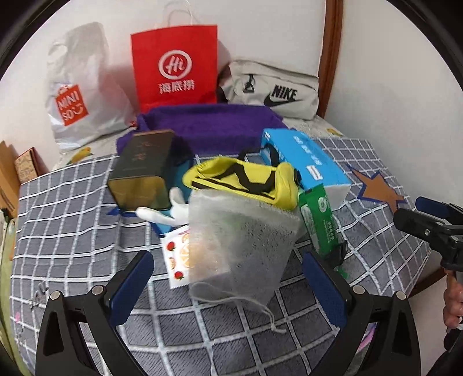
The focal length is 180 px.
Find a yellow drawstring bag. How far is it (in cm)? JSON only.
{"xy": [246, 179], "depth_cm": 17.1}
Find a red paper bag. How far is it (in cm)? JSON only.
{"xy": [176, 63], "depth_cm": 34.6}
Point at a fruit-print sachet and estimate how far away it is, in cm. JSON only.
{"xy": [176, 257], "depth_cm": 17.5}
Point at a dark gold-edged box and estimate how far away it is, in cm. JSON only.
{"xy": [142, 171], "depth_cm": 19.0}
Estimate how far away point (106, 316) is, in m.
0.047
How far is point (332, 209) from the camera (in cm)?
24.0
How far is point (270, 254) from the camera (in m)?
0.135
